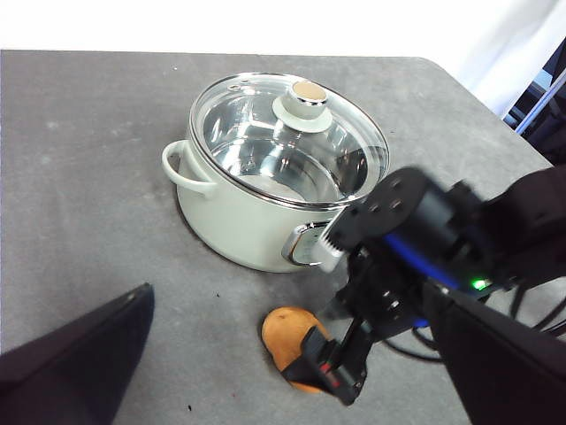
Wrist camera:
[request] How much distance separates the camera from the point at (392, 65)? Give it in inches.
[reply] Around 41.9 in
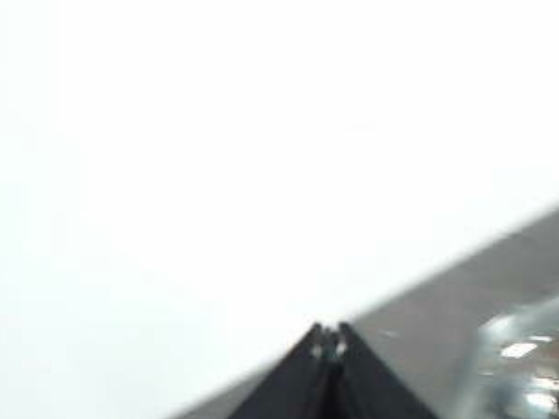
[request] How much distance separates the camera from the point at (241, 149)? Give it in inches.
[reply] Around 31.2 in
